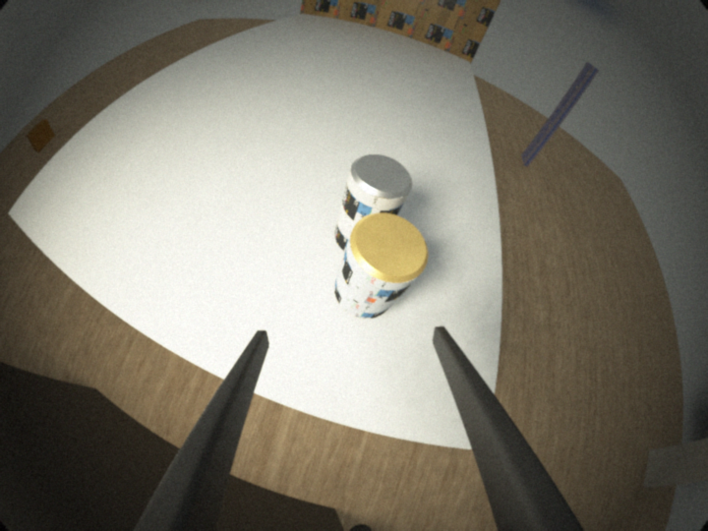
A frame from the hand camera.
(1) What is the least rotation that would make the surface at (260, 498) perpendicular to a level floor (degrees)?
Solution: 0°.
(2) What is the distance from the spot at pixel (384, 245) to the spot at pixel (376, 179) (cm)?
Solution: 7.0 cm.
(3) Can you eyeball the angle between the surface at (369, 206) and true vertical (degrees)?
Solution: 0°.
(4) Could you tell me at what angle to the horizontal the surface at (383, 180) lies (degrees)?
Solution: 0°.
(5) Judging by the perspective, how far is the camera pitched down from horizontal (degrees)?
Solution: 59°.
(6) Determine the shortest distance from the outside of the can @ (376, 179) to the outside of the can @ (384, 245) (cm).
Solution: 0.8 cm.
